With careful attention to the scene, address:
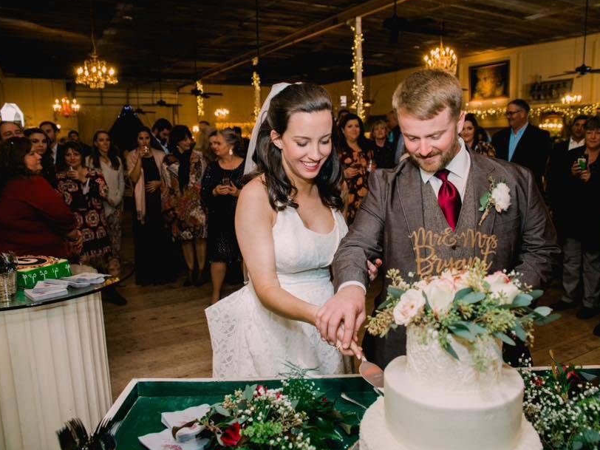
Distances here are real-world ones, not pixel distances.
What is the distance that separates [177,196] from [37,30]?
6.73m

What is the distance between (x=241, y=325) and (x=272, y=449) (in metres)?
0.83

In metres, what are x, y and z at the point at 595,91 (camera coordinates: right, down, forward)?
(6.95, -3.15, 10.89)

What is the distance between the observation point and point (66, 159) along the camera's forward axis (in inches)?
188

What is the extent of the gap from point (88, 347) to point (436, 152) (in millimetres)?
1952

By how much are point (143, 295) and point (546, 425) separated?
508 cm

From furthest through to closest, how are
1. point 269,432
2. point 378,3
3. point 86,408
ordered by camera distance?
1. point 378,3
2. point 86,408
3. point 269,432

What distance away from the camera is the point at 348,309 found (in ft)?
4.29

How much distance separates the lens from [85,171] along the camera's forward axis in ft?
16.0

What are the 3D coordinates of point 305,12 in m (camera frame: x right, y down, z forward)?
(0.11, -3.98, 8.84)

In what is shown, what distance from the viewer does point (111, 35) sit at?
1034 centimetres

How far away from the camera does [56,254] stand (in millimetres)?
3410

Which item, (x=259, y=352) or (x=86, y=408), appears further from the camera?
(x=86, y=408)

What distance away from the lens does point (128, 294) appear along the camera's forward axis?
5.69m

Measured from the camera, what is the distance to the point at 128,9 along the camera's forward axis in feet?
27.0

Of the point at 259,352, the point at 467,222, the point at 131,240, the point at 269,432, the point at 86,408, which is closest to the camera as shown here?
the point at 269,432

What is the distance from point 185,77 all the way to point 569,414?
1796 cm

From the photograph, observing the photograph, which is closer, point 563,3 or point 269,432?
point 269,432

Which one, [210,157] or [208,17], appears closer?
[210,157]

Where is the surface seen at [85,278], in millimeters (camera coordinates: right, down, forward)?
(-1097, 276, 2463)

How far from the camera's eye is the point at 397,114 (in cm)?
151

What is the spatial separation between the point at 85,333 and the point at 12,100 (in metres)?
17.6

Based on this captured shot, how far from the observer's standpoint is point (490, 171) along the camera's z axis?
162 cm
